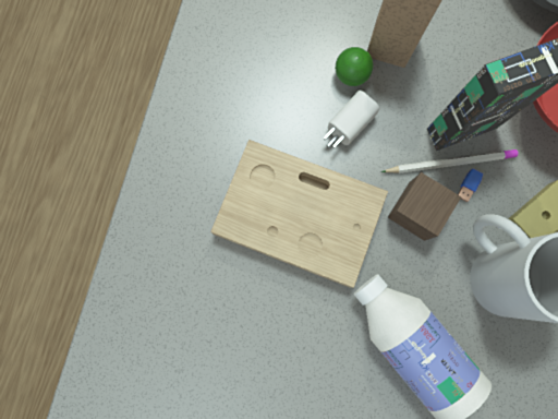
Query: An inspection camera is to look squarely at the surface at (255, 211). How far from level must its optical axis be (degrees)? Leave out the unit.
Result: 90
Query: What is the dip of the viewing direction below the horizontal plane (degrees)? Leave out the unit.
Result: 81
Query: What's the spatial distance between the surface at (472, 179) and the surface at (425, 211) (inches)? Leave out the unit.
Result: 3.1
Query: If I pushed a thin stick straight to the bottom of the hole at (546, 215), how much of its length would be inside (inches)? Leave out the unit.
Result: 0.3
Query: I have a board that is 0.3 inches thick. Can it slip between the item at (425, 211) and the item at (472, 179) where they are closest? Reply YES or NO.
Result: YES
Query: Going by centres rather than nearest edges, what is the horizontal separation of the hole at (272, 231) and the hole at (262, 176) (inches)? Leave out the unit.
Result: 2.2
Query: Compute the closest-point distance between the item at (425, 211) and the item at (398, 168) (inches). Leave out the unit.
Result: 0.4
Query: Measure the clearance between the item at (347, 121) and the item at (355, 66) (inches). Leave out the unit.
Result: 0.3
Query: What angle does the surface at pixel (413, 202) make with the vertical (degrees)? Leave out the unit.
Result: 90
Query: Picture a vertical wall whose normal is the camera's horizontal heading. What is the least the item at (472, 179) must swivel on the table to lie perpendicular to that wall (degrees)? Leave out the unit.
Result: 31
